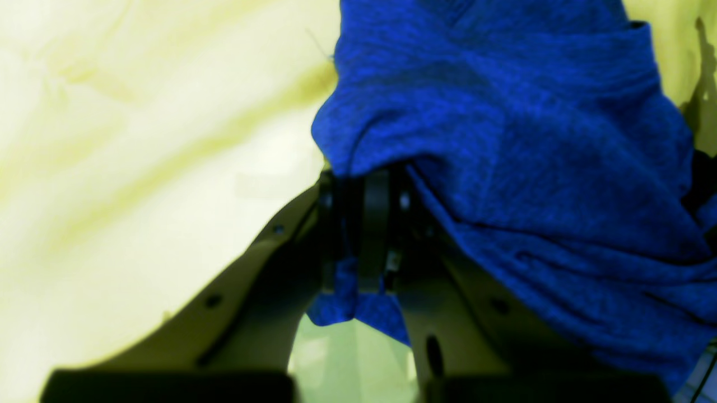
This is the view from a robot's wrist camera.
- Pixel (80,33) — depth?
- Approximately 13.1 centimeters.
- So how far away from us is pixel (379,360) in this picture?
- Around 16.8 centimeters.
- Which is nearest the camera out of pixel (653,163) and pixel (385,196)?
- The closer one is pixel (385,196).
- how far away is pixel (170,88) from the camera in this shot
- Approximately 13.8 centimeters.
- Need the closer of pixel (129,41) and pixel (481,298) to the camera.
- pixel (481,298)
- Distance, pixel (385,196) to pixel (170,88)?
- About 11.7 centimeters apart.
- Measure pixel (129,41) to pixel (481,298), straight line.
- ~17.4 centimeters
